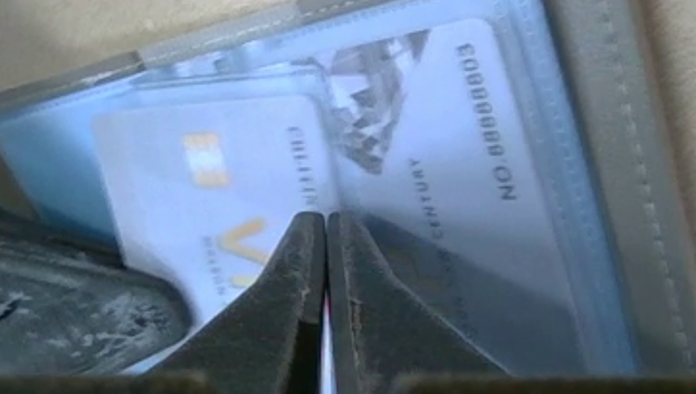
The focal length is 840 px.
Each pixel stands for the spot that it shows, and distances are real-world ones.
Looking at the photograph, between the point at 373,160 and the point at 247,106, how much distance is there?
0.090 ft

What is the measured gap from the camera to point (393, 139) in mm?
137

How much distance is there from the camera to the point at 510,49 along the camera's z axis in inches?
4.72

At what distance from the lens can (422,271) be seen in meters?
0.14

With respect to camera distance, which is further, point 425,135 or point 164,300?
point 164,300

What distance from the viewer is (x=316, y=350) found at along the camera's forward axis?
0.09 metres

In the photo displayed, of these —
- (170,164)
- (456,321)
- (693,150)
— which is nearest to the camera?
(693,150)

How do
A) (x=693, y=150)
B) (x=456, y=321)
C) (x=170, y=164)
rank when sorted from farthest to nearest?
(x=170, y=164) > (x=456, y=321) > (x=693, y=150)

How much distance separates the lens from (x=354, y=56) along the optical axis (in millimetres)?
135

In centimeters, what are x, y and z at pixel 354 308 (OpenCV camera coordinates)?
(0.1, 1.3, 9.9)

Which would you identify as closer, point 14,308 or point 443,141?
point 443,141

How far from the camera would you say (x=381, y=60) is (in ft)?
0.43

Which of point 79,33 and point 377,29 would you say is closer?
point 377,29

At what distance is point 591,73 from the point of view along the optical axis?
11.9 cm

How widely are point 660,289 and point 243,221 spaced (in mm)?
77

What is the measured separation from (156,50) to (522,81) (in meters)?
0.08

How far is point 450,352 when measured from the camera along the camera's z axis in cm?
8.6

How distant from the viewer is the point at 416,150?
0.442ft

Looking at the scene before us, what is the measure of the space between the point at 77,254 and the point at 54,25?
0.179 ft

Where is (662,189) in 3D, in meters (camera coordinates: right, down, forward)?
(0.045, -0.001, 0.120)

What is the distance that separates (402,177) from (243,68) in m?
0.04

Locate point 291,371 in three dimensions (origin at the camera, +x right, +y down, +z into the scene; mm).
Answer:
(-6, 17, 81)

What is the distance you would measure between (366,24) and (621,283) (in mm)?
56
